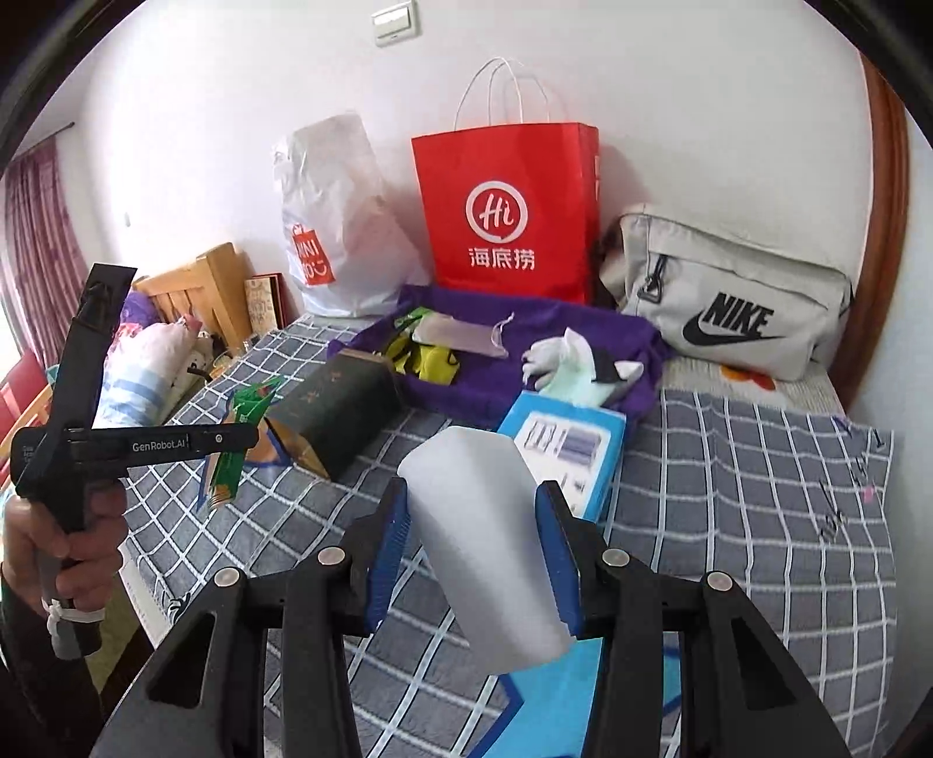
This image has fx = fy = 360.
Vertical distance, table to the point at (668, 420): 0 millimeters.
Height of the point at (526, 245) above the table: 109 millimeters.
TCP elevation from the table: 132 millimeters.
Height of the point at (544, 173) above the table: 207 millimeters.
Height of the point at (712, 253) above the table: 134 millimeters.
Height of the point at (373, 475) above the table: 0 millimeters.
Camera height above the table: 242 millimeters.
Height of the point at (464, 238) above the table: 116 millimeters.
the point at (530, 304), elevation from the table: 32 millimeters.
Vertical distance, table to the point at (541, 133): 259 millimeters.
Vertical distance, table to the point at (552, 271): 77 millimeters.
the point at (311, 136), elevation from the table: 307 millimeters.
